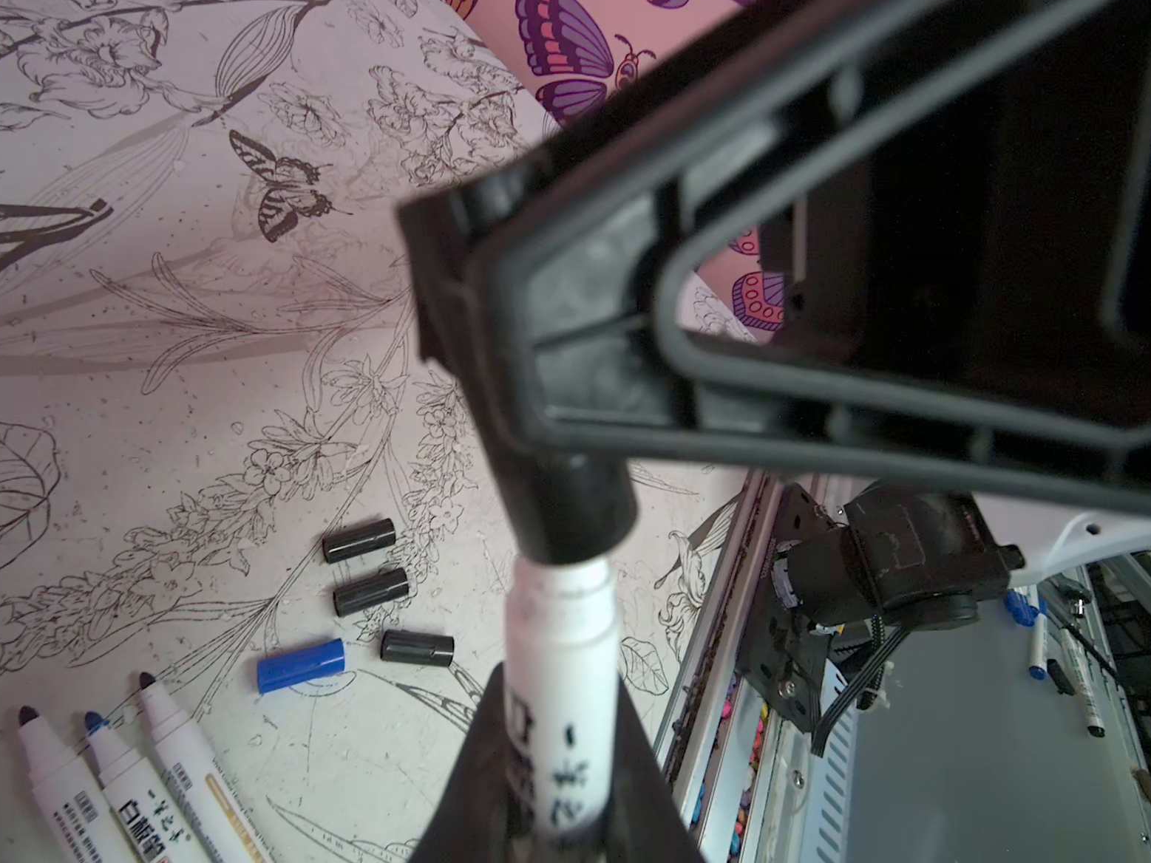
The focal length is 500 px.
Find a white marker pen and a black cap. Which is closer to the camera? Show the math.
White marker pen: pixel (150, 815), depth ≈ 17.6 cm
Black cap: pixel (416, 649), depth ≈ 24.4 cm
Depths: 17.6 < 24.4
Answer: white marker pen
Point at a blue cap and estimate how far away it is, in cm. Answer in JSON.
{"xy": [308, 664], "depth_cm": 21.9}
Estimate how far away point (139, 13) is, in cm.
34.6
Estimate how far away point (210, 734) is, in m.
0.202
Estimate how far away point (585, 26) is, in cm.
57.0
